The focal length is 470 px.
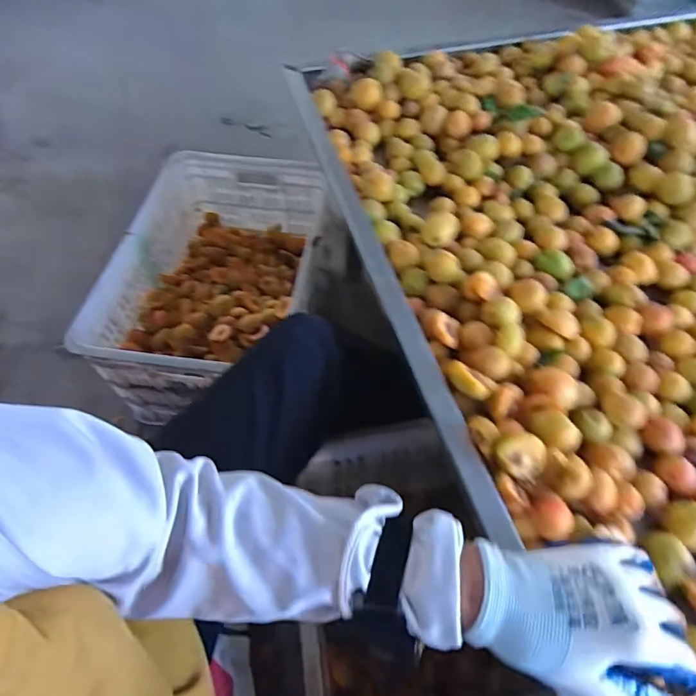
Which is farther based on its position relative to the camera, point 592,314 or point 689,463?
point 592,314

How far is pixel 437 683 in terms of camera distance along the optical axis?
65.2cm

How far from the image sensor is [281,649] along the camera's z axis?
2.310 ft

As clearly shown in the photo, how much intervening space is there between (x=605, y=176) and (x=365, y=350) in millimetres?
445

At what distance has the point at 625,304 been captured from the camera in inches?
22.71

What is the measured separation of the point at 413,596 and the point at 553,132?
2.342 ft

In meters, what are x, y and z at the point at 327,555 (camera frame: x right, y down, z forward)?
(-0.013, 0.138, 0.313)

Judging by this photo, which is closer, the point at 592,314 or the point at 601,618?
the point at 601,618

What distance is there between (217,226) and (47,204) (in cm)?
56.4

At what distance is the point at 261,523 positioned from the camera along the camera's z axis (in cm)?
32.1

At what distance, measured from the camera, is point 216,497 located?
323 mm

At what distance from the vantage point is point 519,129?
0.741m

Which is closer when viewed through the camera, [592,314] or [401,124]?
[592,314]

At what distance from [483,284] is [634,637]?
0.366 meters

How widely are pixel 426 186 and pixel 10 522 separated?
0.658 metres

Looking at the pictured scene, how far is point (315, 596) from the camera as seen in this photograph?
1.021ft

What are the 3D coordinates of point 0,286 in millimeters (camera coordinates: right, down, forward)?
(-871, -154, 1175)

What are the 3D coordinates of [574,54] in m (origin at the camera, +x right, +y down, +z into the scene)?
(0.391, -0.506, 0.809)

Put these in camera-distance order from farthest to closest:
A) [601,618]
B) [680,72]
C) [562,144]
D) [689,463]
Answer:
[680,72] → [562,144] → [689,463] → [601,618]

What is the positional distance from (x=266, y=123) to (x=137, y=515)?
1497 millimetres

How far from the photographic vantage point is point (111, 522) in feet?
0.898

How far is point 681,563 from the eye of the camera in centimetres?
41.0

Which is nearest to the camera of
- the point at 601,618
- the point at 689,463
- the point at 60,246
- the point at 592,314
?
the point at 601,618
